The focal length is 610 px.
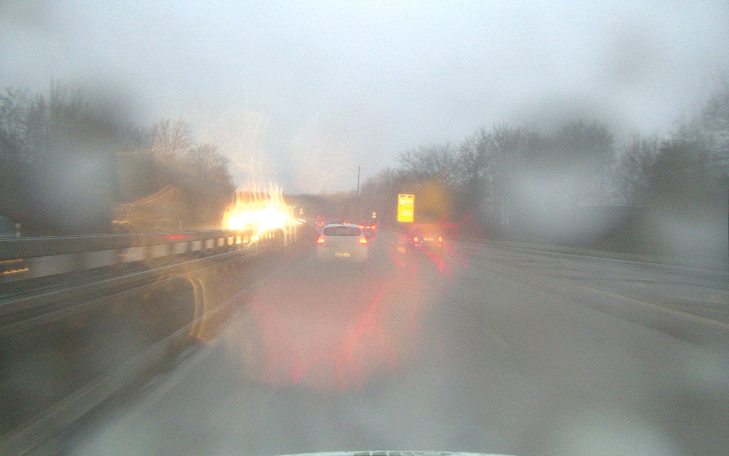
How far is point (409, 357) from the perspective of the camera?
7.09 metres

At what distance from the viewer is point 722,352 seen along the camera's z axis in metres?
7.59

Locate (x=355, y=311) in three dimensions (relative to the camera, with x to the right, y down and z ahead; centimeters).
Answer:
(-44, 252, 1852)

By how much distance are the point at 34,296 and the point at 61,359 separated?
70cm

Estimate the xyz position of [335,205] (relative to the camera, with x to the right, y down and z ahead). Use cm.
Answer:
(-105, -56, 1874)

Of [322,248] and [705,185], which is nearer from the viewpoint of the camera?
[322,248]

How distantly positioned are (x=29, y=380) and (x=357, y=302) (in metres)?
13.4

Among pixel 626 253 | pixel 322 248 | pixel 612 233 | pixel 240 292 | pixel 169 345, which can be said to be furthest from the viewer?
pixel 612 233

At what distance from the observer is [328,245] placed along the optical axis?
18608 mm

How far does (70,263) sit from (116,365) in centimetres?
192

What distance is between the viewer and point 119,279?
8.12 meters

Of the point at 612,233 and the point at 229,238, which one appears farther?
the point at 612,233

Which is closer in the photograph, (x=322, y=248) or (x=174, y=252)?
(x=174, y=252)

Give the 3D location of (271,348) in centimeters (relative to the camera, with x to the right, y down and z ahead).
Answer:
(-122, 146, 758)

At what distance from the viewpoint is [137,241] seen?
29.6ft

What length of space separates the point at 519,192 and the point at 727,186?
97.7 feet

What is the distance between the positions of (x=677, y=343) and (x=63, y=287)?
7856 millimetres

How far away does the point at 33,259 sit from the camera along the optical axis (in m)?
6.33

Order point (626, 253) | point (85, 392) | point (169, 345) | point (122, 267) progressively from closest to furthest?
point (85, 392)
point (169, 345)
point (122, 267)
point (626, 253)

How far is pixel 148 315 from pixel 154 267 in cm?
155

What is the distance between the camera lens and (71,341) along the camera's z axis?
713 cm

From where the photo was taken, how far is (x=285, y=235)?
109 feet

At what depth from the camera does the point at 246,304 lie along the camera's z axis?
37.4 feet
